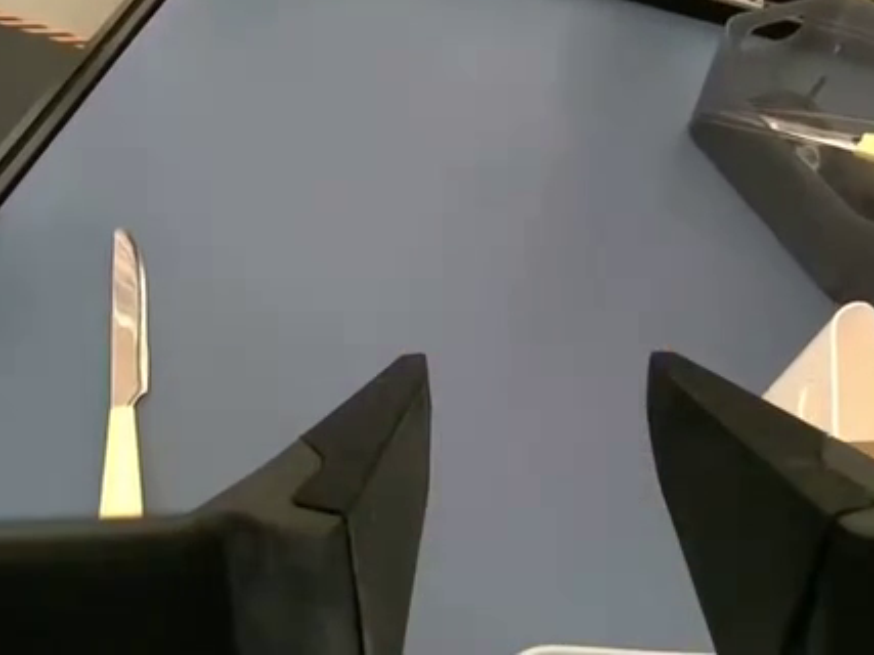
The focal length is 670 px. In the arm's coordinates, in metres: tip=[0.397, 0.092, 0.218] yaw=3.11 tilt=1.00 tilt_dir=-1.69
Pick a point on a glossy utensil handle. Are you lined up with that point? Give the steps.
Glossy utensil handle: pixel (121, 477)
Going straight down, the gripper lands at: (428, 630)
Error right in the image ≈ -0.138 m
Error up in the image ≈ 0.054 m
Image right, in the arm's axes = (cos(yaw), sin(yaw)) = (cos(3.11), sin(3.11)) = (-1.000, 0.032)
Image up, in the arm's axes = (-sin(yaw), cos(yaw)) = (-0.032, -1.000)
Move = error right * image right + error up * image up = -0.138 * (-1.000, 0.032) + 0.054 * (-0.032, -1.000) = (0.136, -0.058) m
Target = tip + move = (0.397, 0.092) + (0.136, -0.058) = (0.533, 0.034) m
Distance to move = sqrt(0.136^2 + (-0.058)^2) = 0.148 m
Lined up (within 0.02 m)? 0.148 >= 0.02, so no
